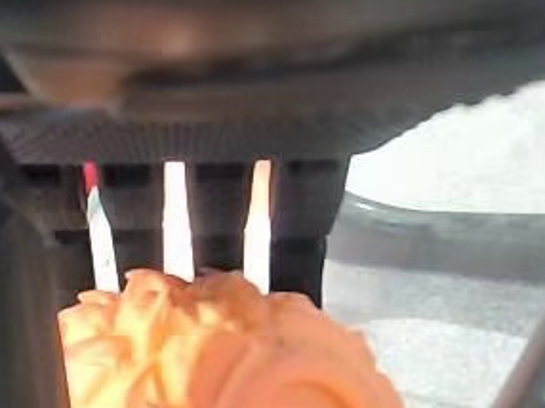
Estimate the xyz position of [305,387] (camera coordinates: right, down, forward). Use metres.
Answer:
(0.007, 0.034, 0.106)

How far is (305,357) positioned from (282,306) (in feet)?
0.04

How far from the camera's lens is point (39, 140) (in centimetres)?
7.2

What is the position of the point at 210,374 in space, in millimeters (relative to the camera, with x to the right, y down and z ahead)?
(-11, 31, 101)

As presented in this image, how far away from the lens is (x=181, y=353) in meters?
0.10

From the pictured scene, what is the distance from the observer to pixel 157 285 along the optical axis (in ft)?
0.38

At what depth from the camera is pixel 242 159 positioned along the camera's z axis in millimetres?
79

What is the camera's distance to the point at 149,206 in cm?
11.9

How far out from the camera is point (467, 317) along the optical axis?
0.63m

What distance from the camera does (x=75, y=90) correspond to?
0.06m

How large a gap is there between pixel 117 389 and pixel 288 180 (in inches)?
1.95

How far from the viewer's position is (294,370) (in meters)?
0.10

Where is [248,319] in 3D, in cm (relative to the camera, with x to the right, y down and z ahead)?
(-0.4, 2.2, 10.9)

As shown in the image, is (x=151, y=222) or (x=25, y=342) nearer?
(x=25, y=342)

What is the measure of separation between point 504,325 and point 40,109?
607 millimetres

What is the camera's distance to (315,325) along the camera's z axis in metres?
0.11

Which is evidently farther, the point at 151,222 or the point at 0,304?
the point at 151,222

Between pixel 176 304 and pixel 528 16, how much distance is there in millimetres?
74

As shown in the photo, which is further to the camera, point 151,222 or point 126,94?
point 151,222

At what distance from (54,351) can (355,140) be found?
1.72 inches
